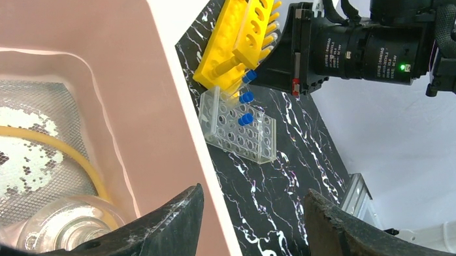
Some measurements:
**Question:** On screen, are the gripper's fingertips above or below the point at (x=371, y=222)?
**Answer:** above

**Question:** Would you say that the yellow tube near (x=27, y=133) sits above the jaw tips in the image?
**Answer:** yes

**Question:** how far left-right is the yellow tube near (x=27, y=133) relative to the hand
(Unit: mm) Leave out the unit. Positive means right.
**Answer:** -187

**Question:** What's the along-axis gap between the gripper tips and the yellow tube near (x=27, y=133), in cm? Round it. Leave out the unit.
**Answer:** 8

